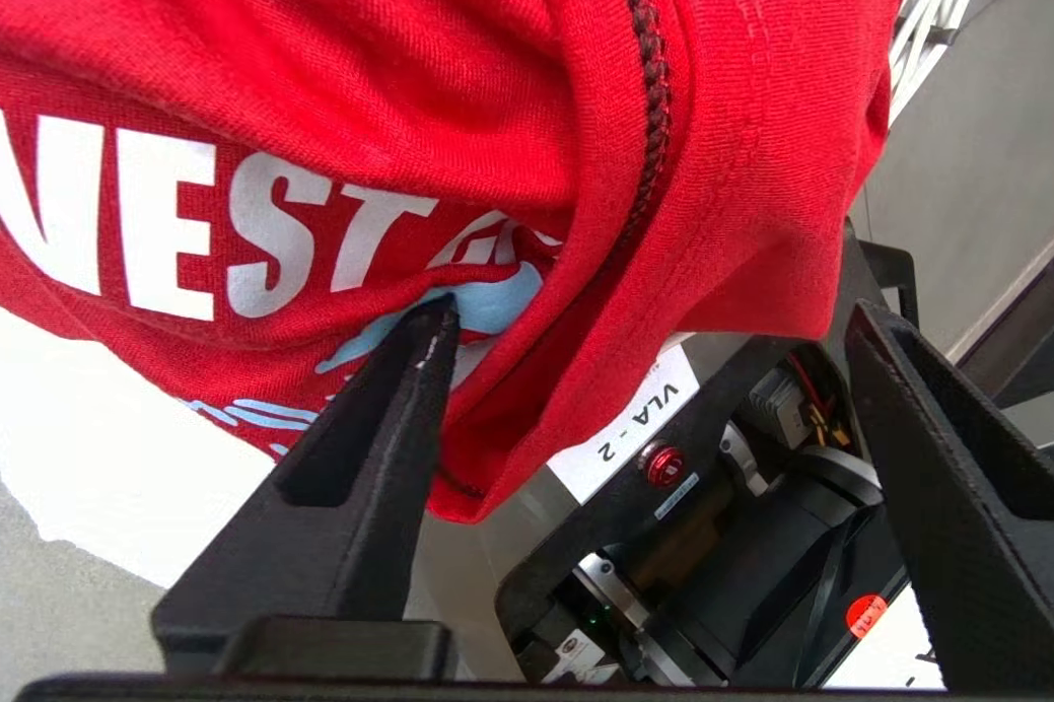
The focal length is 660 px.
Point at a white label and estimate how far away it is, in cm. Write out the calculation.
Position in the image: (583, 465)
Edges: (564, 484), (689, 365)
Apparent span = sqrt((689 - 564)^2 + (484 - 365)^2) = 173 px
Physical span ≈ 10.1 cm
Distance = focal length * physical span / apparent span = 660 * 10.1 / 173 = 38.5 cm
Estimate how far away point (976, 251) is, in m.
1.11
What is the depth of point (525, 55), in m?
0.08
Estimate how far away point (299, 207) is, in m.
0.09
